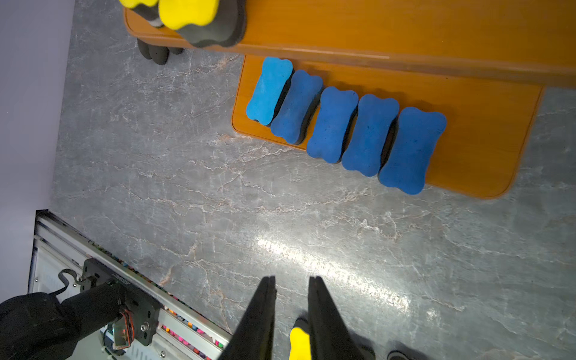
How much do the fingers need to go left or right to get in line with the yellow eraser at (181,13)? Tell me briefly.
5.4 centimeters left or so.
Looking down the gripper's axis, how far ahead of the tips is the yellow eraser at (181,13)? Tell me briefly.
Something like 5.7 centimeters.
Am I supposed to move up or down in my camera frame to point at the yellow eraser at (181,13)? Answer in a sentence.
Head up to aim at the yellow eraser at (181,13).
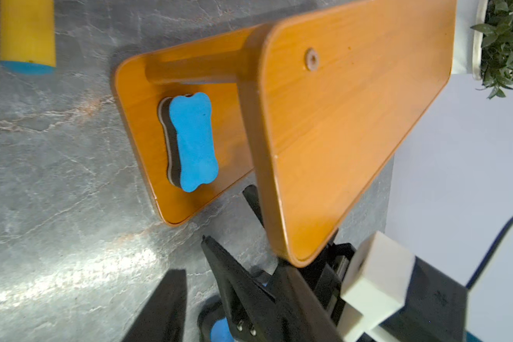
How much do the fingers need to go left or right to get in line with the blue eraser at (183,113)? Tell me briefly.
3.2 centimeters left or so.
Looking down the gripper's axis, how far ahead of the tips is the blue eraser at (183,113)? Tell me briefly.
Something like 11.8 centimeters.
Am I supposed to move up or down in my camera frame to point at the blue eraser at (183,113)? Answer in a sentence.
Head up to aim at the blue eraser at (183,113).
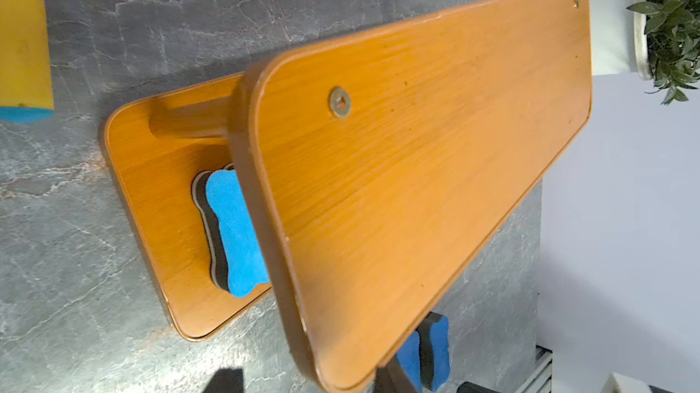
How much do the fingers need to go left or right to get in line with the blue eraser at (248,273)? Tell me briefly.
3.1 centimeters left or so.
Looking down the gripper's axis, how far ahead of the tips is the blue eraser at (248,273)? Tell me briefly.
Something like 10.8 centimeters.
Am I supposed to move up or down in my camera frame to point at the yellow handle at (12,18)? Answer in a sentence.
Head up to aim at the yellow handle.
